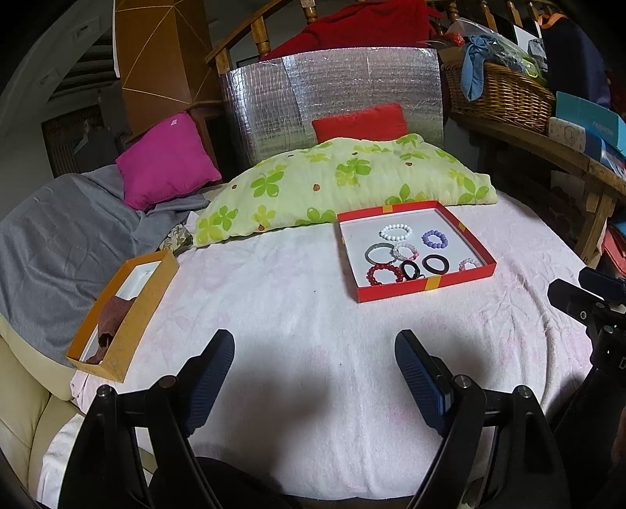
the surface at (244,148) depth: 1050 millimeters
camera range to the surface at (420,370): 83 millimeters
farther item, the surface at (259,112) vs the surface at (287,320): the surface at (259,112)
the surface at (179,132) range from camera: 702 millimeters
the surface at (226,176)/the surface at (116,171) closer to camera: the surface at (116,171)
